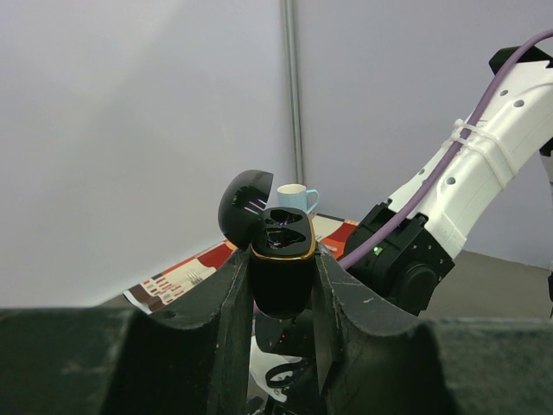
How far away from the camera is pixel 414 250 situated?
0.266m

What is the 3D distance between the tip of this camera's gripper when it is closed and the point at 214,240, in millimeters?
816

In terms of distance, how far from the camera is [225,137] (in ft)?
2.969

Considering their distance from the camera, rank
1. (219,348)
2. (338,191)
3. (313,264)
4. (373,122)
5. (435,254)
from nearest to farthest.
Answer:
(219,348) → (313,264) → (435,254) → (373,122) → (338,191)

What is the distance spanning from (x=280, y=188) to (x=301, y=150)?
20.5cm

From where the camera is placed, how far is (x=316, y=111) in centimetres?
102.7

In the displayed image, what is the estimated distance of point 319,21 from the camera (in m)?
0.927

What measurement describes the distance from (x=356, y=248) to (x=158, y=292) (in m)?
0.558

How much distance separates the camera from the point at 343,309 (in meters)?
0.079

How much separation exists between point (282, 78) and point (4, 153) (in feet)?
2.365

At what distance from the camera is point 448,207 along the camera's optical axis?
27.4 cm

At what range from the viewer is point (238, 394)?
9.0cm

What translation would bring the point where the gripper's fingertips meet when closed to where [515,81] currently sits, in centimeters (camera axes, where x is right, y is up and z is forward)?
(20.1, 12.8, 13.8)

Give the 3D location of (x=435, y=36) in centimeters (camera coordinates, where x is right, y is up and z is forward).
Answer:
(34.2, 37.9, 74.0)

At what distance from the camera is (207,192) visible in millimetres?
895

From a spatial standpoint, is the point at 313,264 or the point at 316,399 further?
the point at 316,399

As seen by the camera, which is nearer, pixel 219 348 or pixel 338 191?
pixel 219 348

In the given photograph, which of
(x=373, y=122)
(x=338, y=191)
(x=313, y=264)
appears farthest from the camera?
(x=338, y=191)

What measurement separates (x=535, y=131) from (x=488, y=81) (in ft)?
1.688

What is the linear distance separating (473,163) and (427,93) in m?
0.594

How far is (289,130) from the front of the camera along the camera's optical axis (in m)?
1.088

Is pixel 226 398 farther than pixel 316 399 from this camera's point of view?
No

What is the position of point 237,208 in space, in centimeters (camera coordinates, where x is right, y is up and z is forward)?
(-1.5, 0.0, 11.6)

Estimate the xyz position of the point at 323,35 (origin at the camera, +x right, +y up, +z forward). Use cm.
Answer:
(11.8, 48.0, 93.1)

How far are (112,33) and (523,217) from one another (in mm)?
946

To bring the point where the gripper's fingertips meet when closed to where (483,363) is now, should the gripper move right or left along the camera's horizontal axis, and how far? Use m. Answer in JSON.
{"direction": "right", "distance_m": 0.017}

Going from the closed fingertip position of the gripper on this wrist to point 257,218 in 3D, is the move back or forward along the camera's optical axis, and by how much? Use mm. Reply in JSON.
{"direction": "back", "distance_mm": 29}
